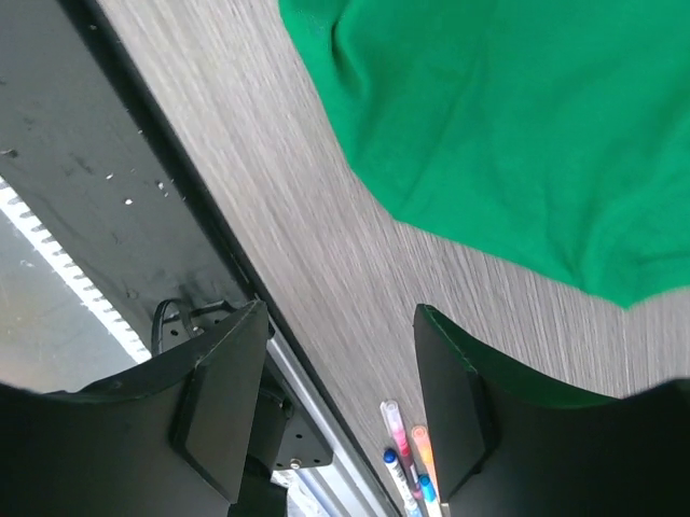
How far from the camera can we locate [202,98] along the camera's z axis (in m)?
0.226

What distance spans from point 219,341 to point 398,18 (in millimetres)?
165

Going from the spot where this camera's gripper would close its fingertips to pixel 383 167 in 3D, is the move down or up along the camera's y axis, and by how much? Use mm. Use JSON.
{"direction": "up", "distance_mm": 66}

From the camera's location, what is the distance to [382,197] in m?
0.237

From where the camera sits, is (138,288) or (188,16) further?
(138,288)

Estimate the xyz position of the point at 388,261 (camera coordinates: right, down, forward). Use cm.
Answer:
(2.7, 0.2, 26.9)

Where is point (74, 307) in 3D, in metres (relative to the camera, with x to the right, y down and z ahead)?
(-0.211, 0.038, 0.325)

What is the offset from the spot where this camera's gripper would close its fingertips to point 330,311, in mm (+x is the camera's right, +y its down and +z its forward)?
(-9, 20, 149)

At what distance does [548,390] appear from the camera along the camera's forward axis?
0.070 m

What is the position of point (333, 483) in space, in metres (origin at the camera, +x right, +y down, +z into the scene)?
(-0.013, 0.228, 0.424)

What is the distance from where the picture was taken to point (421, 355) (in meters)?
0.134

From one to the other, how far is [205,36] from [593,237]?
23.5 cm

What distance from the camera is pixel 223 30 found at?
0.674 feet

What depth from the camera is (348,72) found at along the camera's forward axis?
19.9cm

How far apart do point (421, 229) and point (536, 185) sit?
67 millimetres

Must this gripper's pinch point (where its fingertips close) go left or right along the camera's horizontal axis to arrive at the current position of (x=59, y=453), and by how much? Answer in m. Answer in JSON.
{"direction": "left", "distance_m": 0.029}

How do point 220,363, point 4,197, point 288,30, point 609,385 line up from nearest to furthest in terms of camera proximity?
point 220,363, point 288,30, point 4,197, point 609,385

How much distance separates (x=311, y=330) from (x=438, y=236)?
120mm

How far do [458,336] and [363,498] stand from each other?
40.5 cm

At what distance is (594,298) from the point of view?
0.869 ft

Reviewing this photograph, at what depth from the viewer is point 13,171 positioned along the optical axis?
0.261m

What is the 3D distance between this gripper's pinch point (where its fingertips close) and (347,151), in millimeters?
103

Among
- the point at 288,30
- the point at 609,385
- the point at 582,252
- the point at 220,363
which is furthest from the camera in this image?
the point at 609,385

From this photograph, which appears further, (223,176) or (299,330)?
(299,330)

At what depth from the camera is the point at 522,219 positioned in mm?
238

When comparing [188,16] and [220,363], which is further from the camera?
[188,16]

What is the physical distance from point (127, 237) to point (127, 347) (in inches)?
4.41
